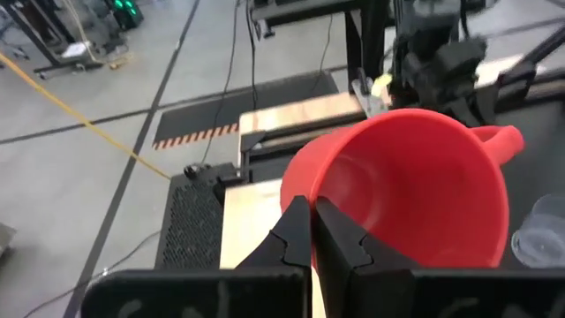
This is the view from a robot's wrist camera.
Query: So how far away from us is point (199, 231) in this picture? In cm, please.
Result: Looks like 87.5 cm.
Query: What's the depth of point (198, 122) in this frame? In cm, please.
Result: Depth: 229.7 cm.
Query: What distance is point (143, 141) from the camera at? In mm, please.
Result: 2272 mm or so.
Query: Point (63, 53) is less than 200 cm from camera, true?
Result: No
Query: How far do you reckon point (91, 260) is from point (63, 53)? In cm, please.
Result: About 349.0 cm.
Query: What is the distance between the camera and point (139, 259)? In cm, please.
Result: Close to 153.4 cm.
